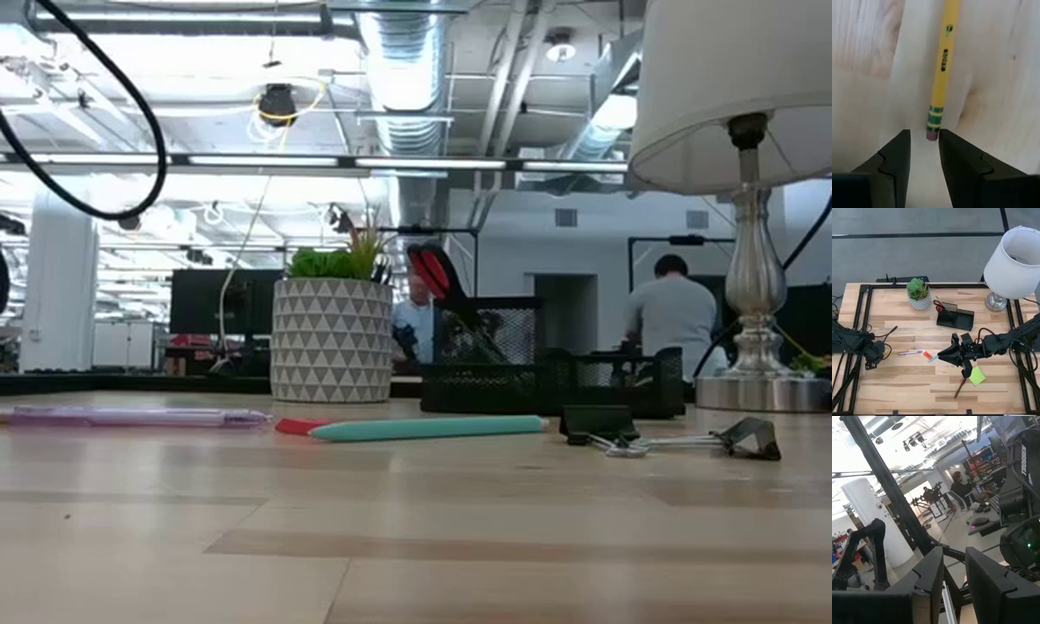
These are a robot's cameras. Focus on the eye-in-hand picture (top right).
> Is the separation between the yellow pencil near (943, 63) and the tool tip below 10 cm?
Yes.
